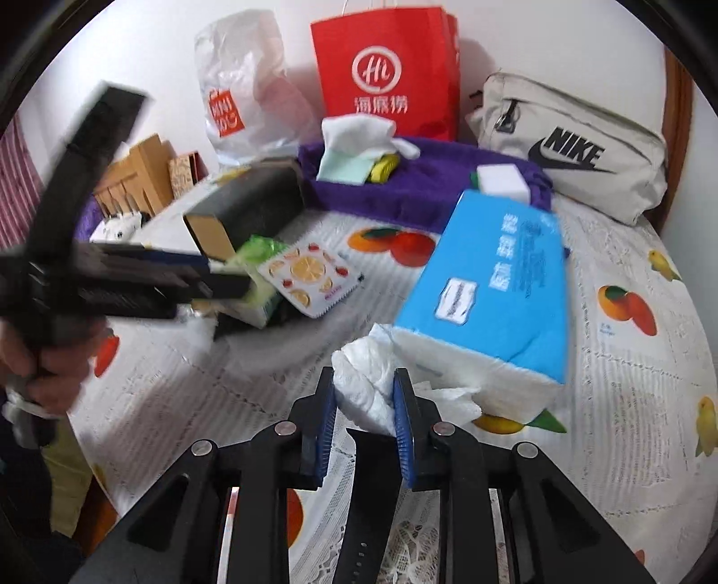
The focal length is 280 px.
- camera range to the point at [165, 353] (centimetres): 19
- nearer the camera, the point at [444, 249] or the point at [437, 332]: point at [437, 332]
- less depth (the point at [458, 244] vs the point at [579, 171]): point at [458, 244]
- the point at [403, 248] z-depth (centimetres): 25
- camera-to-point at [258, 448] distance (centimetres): 7
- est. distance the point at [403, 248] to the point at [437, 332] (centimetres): 15
